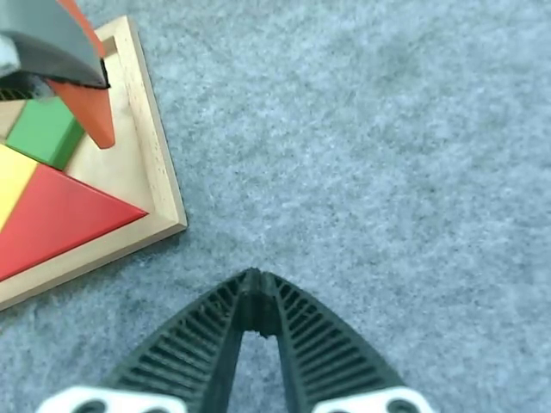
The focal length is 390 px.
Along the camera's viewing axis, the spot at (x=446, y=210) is 14 cm out.
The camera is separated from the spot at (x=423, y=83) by 16 cm.
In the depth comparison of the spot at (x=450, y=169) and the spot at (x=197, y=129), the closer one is the spot at (x=450, y=169).
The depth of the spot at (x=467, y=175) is 14 cm.
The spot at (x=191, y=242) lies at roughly 17 cm from the camera.
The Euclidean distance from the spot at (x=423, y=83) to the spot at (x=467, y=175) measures 4 cm.
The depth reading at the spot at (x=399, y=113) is 16 cm.
